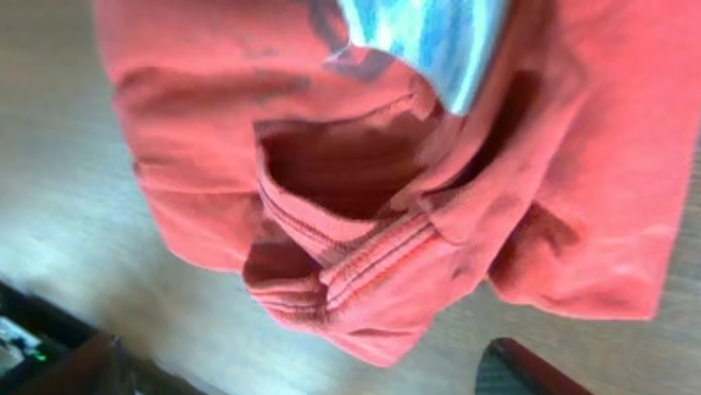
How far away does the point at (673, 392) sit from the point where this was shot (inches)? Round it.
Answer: Its depth is about 8 in.
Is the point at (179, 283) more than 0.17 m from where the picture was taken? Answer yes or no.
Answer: Yes.
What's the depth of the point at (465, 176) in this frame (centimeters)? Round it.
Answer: Around 15 cm.
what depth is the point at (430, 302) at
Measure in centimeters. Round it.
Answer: I'd say 17 cm.
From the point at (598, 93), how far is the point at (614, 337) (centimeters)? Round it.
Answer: Roughly 10 cm.
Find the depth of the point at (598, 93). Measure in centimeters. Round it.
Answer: 15 cm or so.
